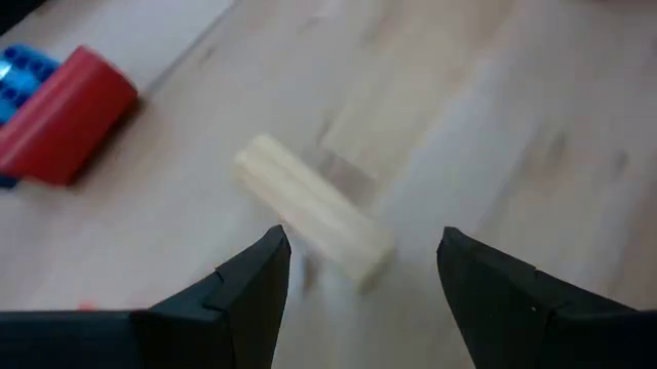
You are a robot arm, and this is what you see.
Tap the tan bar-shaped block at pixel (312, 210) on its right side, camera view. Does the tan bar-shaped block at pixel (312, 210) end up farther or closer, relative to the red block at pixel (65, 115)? closer
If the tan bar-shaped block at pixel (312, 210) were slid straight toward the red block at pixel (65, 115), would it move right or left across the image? left
